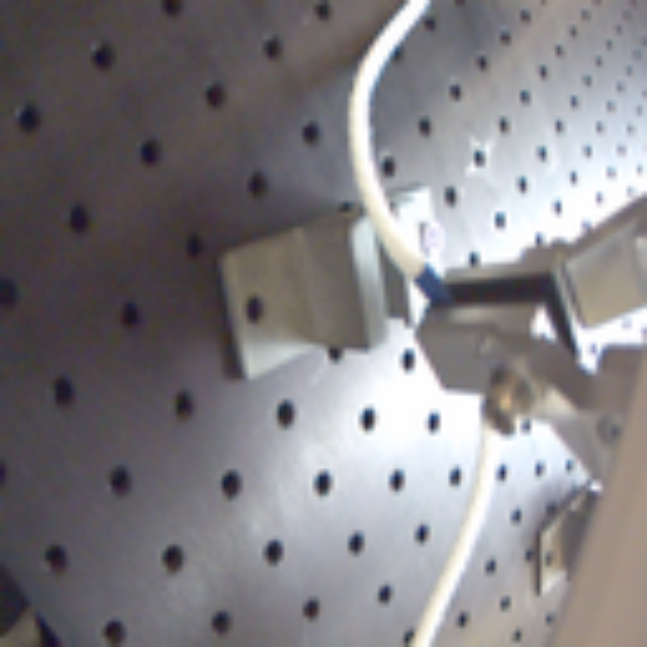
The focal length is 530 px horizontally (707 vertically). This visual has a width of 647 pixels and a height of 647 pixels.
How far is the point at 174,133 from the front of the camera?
0.14m

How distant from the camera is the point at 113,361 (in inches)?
5.25

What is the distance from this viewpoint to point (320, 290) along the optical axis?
0.16 m

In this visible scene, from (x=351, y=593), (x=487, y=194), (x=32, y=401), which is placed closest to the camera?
(x=32, y=401)

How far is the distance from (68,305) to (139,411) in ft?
0.10

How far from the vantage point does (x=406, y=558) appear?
0.20 meters

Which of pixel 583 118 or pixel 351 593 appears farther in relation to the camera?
pixel 583 118

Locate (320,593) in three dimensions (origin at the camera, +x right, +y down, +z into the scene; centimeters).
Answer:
(-0.3, 7.0, 17.7)

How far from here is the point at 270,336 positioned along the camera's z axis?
15.7 centimetres

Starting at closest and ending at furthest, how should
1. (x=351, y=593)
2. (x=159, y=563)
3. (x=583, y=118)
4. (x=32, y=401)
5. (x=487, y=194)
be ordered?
(x=32, y=401) < (x=159, y=563) < (x=351, y=593) < (x=487, y=194) < (x=583, y=118)

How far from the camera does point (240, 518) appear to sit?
157 millimetres

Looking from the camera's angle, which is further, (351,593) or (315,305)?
(351,593)

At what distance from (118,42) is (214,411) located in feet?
0.27

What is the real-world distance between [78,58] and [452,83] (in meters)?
0.15

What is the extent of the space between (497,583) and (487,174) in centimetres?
14.7

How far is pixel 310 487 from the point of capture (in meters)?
0.17

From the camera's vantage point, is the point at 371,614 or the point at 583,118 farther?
the point at 583,118

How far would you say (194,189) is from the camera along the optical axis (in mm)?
145

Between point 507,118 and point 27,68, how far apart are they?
0.652 ft

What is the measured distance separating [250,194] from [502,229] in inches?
4.96

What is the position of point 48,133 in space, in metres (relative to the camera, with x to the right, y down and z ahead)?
(-0.072, -0.037, 0.120)

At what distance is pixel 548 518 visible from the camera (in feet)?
0.87

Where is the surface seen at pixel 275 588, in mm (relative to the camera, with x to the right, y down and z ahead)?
(-17, 64, 166)
